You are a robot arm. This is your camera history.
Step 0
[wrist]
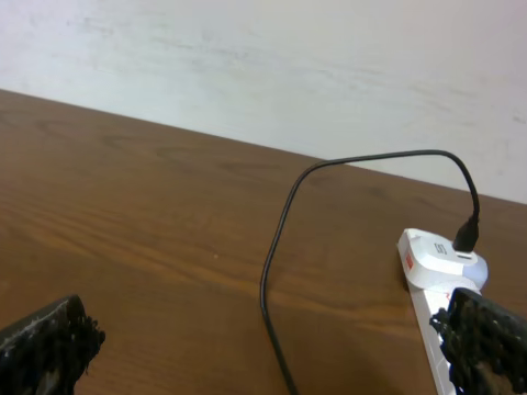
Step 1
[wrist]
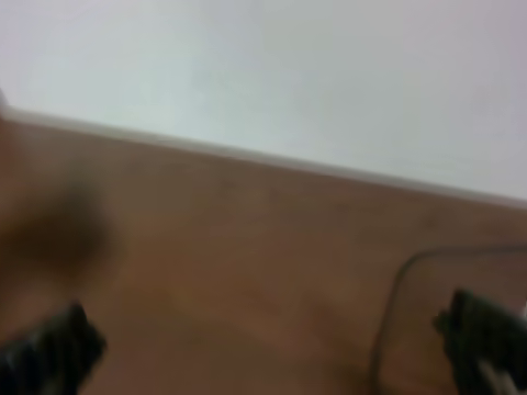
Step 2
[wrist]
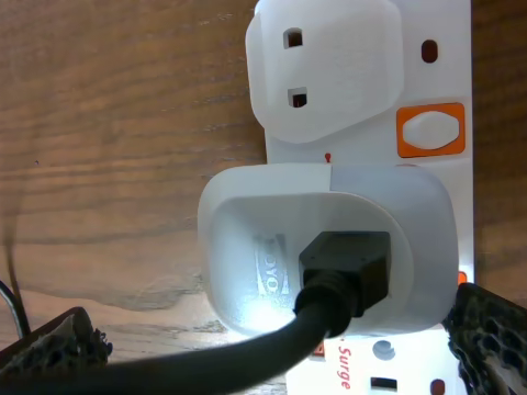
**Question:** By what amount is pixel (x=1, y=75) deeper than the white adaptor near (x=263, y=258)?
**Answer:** 3.4 inches

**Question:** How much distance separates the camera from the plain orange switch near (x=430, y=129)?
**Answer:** 4.3 inches

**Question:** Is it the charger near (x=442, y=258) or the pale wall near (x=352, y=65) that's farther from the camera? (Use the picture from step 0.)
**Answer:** the pale wall

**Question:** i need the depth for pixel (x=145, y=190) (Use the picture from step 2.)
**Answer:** 6.6 inches

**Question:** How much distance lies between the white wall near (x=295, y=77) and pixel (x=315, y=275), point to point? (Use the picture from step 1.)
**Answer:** 12.3 inches

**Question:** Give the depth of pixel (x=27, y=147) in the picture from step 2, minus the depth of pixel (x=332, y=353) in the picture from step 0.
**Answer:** -3.9 inches

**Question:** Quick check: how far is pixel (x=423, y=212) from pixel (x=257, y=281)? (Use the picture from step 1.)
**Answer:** 10.6 inches

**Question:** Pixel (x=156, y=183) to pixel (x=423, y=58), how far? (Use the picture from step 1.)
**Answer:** 18.1 inches

